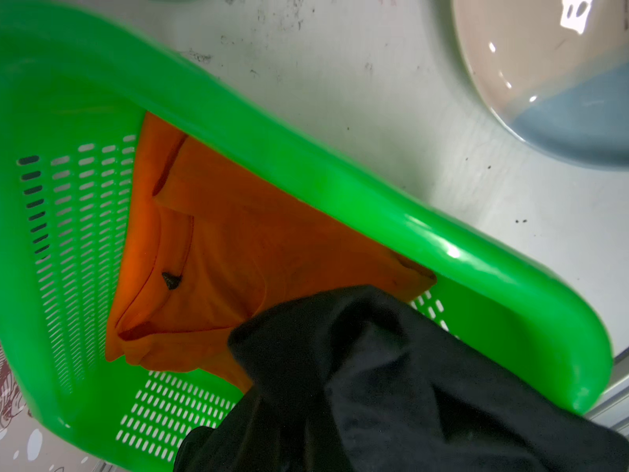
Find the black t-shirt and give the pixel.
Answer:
(361, 388)

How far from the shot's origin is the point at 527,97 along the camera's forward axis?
0.444 ft

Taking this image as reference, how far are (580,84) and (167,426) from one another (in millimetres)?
420

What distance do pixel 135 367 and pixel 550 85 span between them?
0.40 m

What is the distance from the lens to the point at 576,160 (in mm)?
145

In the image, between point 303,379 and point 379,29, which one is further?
point 379,29

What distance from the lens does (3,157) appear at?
0.290 ft

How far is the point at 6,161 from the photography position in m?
0.09

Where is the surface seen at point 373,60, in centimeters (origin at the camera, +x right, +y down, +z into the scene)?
(3.0, -8.4, 13.9)

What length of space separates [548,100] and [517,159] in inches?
1.21

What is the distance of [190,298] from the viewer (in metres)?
0.22

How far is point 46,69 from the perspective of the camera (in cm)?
7.6

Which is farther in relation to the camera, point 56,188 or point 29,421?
point 29,421

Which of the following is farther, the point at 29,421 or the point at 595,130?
the point at 29,421

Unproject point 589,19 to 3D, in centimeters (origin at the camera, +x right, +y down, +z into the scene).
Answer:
(11.2, -8.3, 11.9)

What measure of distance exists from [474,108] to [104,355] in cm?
36.2

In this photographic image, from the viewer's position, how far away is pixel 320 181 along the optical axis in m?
0.08

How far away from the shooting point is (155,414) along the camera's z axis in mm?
285

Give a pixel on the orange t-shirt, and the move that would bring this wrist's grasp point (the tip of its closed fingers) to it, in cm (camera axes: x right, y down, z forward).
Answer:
[239, 245], offset (-4.7, -4.3, 9.6)
